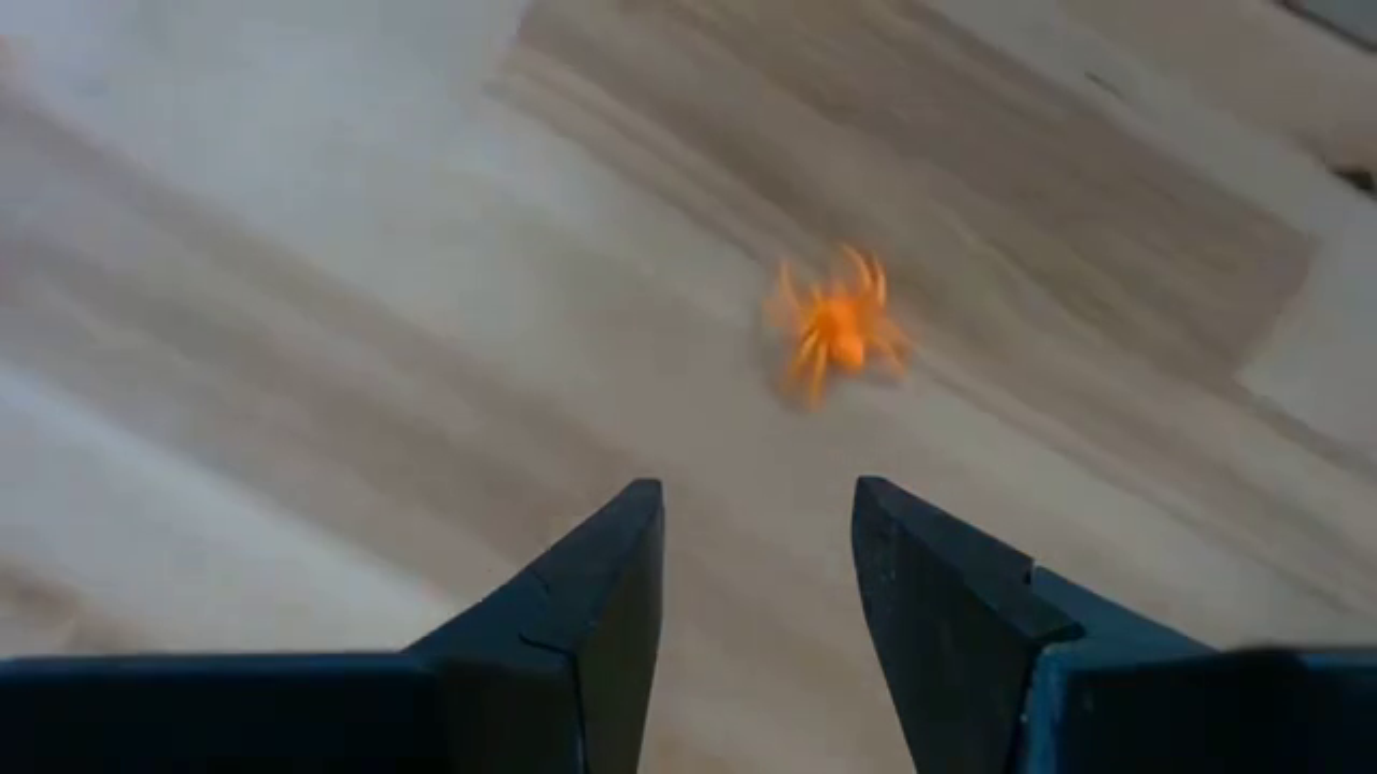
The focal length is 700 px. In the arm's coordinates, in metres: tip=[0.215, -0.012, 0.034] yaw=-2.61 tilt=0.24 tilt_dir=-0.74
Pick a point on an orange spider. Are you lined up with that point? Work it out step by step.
Orange spider: at (835, 321)
Where the gripper would land: (762, 440)
Error right in the image ≈ 0.016 m
Error up in the image ≈ 0.027 m
Image right, in the arm's axes = (cos(yaw), sin(yaw)) = (cos(-2.61), sin(-2.61)) = (-0.862, -0.507)
Image up, in the arm's axes = (-sin(yaw), cos(yaw)) = (0.507, -0.862)
Move = error right × image right + error up × image up = 0.016 × (-0.862, -0.507) + 0.027 × (0.507, -0.862) = (0.000, -0.031) m
Goal = tip + move = (0.215, -0.012) + (0.000, -0.031) = (0.215, -0.043) m
Distance to move = √(0.000² + (-0.031)²) = 0.031 m
Lined up (within 0.02 m)? 0.031 ≥ 0.02, so no
